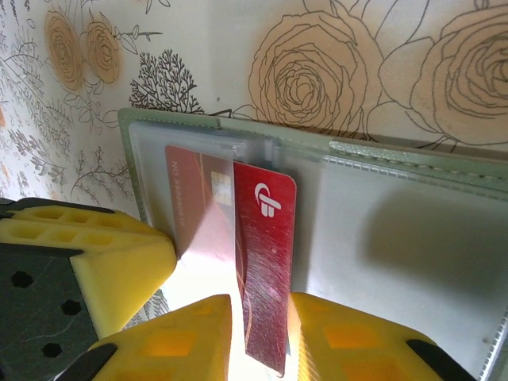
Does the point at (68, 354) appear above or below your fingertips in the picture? Below.
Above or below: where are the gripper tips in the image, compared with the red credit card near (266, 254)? Below.
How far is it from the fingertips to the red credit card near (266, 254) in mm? Around 16 mm.
